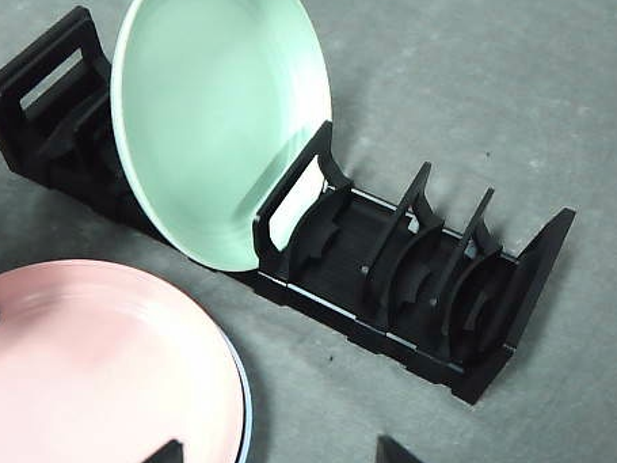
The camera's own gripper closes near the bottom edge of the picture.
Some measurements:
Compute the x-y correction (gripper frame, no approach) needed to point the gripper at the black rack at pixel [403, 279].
right by 0.090 m / down by 0.065 m
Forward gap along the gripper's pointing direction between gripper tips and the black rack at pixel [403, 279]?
about 0.313 m
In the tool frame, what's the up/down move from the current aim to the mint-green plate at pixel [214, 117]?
up by 0.045 m
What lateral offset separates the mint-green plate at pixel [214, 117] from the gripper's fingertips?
left by 0.043 m
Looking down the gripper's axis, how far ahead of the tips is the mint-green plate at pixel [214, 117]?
about 0.334 m
